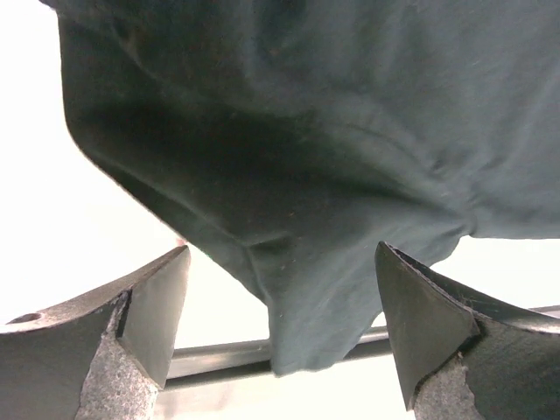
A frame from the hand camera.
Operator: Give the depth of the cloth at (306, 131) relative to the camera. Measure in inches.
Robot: It's about 5.5 inches away.
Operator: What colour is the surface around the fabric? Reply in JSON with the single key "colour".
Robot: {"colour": "white"}
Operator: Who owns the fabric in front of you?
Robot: I can't tell from the photo who owns the fabric.
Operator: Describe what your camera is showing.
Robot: A large piece of dark, rumpled fabric lies across a pale surface, with a part of it hanging down between my two gripper fingers at the bottom of the view.
